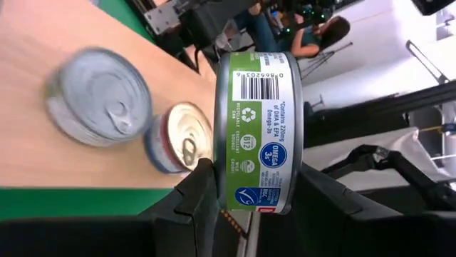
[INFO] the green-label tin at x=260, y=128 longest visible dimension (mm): 67
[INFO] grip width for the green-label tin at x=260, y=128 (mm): 33
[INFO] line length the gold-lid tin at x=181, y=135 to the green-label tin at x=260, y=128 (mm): 192
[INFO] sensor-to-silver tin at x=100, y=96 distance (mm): 195
